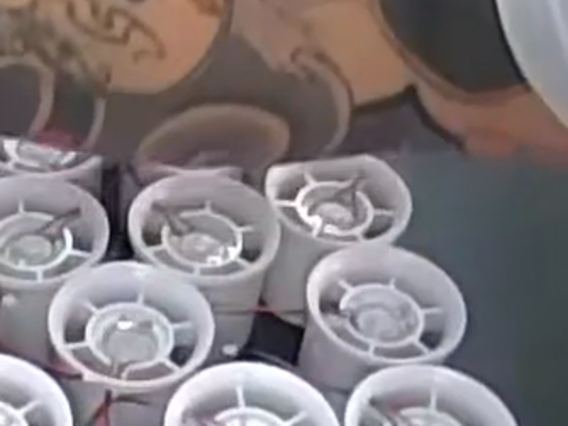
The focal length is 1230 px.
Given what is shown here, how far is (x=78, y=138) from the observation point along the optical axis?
0.38 metres

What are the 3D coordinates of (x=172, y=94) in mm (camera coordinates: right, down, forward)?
(-33, -35, 365)

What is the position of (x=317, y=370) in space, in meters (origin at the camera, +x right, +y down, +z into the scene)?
(0.012, 0.055, 0.433)

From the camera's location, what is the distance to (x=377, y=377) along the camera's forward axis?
1.380ft

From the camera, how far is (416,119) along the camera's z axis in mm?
388

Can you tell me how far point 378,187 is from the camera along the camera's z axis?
0.50 m

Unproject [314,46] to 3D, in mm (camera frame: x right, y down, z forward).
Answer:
(9, -49, 364)

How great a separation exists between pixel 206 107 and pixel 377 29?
5.5 centimetres

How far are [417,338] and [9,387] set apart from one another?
5.84 inches

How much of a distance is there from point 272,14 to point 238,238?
0.13 metres

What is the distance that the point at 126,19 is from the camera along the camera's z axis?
0.35 meters

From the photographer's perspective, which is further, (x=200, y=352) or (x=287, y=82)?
(x=200, y=352)

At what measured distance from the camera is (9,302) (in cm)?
42.5

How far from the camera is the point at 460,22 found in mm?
354

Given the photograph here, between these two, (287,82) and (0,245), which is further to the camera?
(0,245)

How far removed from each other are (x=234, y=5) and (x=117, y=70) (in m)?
0.04

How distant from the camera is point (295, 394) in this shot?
0.41 meters

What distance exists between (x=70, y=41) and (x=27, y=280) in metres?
0.11

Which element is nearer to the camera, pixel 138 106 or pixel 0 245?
pixel 138 106

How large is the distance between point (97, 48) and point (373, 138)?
0.309ft

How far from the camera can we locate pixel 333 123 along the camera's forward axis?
0.38 m
